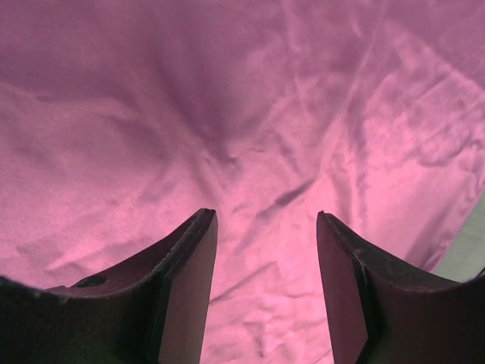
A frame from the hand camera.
Measured along the approach axis, the fingertips are short of the cloth at (267, 96) by 6.4cm.
I need to move sideways to line up with the cloth at (267, 96), and the move is 0.1cm to the right.
